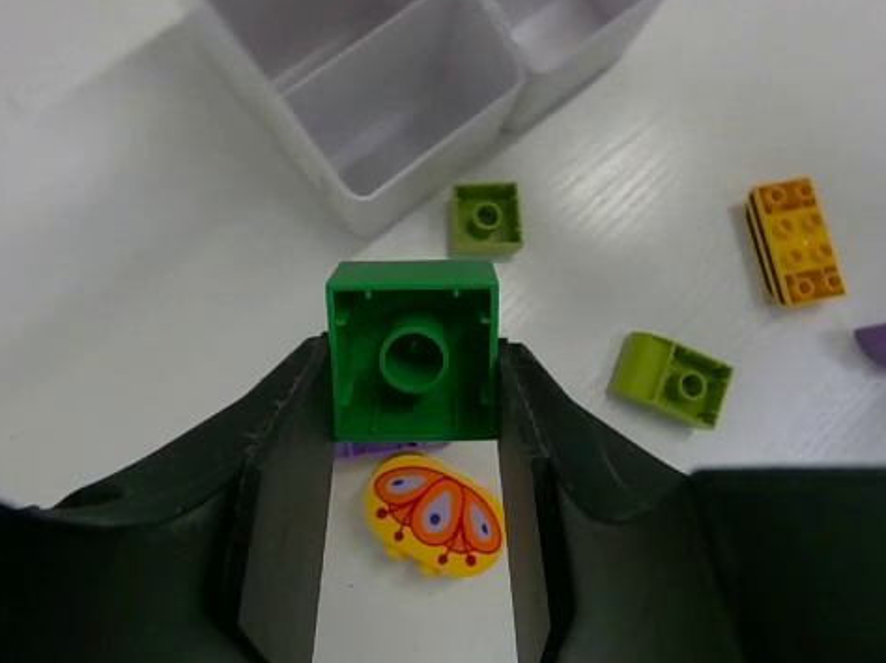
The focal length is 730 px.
### If the green brick at [486, 217] and the green lego at [660, 374] swapped places, which way would the green lego at [660, 374] have to move across the image, right or left?
1: right
2: left
2

### Reading the objects left to right like words in a sentence, does the green brick at [486, 217] come before or after the green lego at [660, 374]?
1: before
2: after
1

### If a loop walks image rows from top to bottom, which of the green brick at [486, 217] or the green lego at [660, 374] does it hit first?
1: the green brick
2: the green lego
1

### If someone viewed this photo upside down, would the green lego at [660, 374] look lower than the green brick at [486, 217] to them?
1: no
2: yes
1

